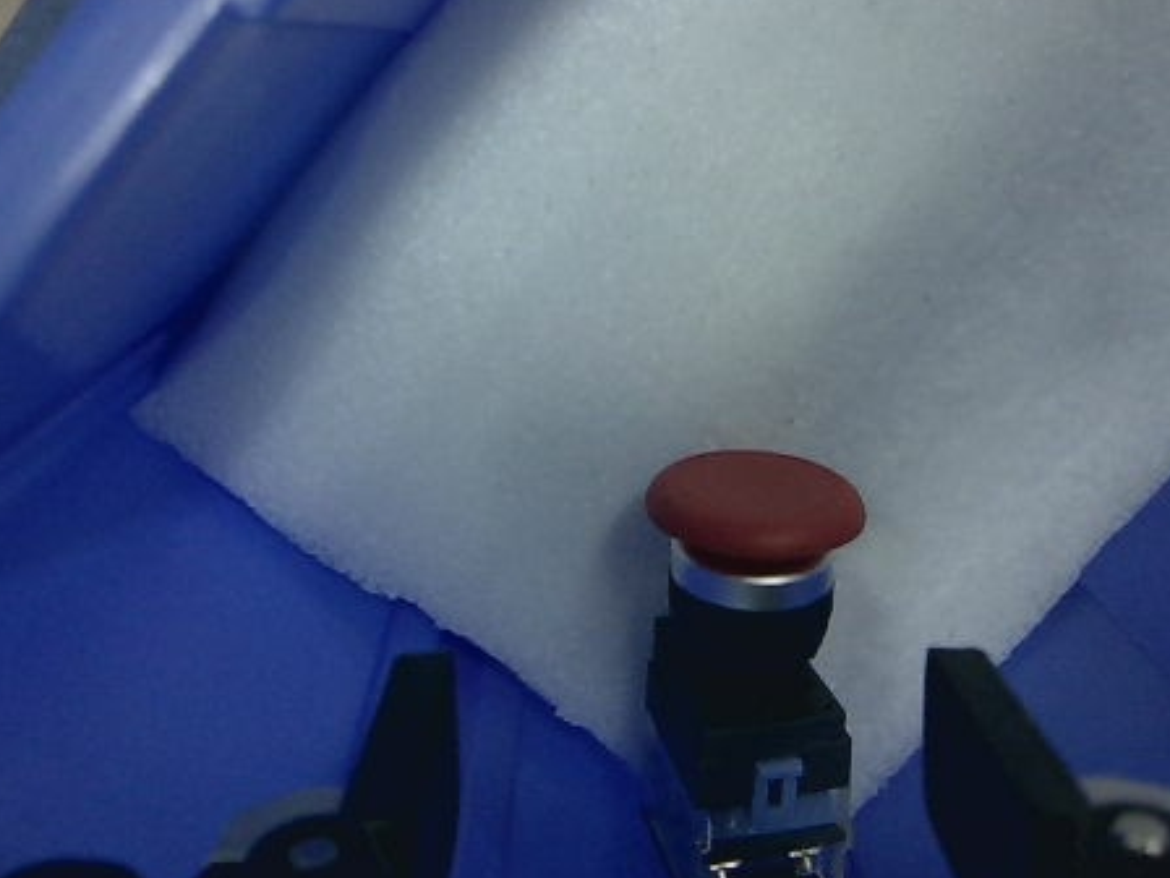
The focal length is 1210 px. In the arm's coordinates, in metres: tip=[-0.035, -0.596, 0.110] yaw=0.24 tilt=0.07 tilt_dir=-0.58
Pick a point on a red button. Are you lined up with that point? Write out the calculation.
Red button: pixel (750, 513)
Spot straight below the gripper: (640, 510)
Offset right in the picture: about 0.017 m
Offset up in the picture: about 0.009 m
Picture right, in the arm's axes = (cos(yaw), sin(yaw)) = (cos(0.24), sin(0.24)) = (0.971, 0.238)
Picture up, in the arm's axes = (-sin(yaw), cos(yaw)) = (-0.238, 0.971)
Move = offset right * picture right + offset up * picture up = 0.017 * (0.971, 0.238) + 0.009 * (-0.238, 0.971) = (0.014, 0.013) m
Goal = tip + move = (-0.035, -0.596) + (0.014, 0.013) = (-0.021, -0.583) m
Distance to move = sqrt(0.014^2 + 0.013^2) = 0.019 m
Lined up (within 0.02 m)? 0.019 < 0.02, so yes
